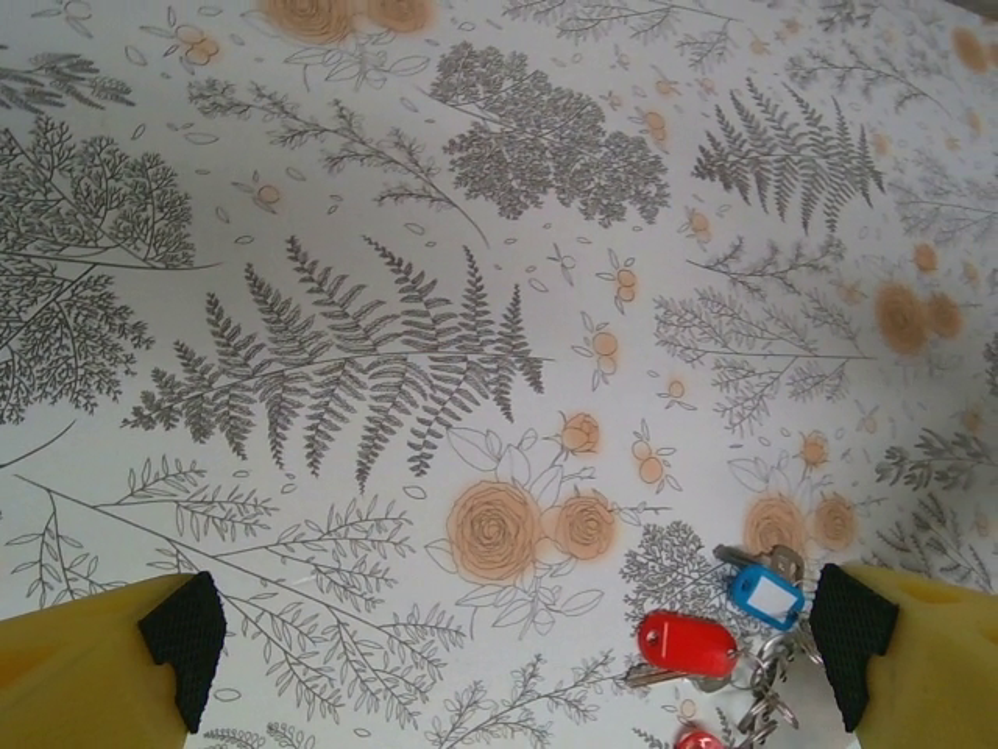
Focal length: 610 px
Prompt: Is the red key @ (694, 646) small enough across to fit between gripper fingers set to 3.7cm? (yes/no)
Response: Yes

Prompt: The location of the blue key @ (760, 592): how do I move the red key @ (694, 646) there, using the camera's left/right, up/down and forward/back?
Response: 3.3cm right / 1.9cm up / 1.2cm forward

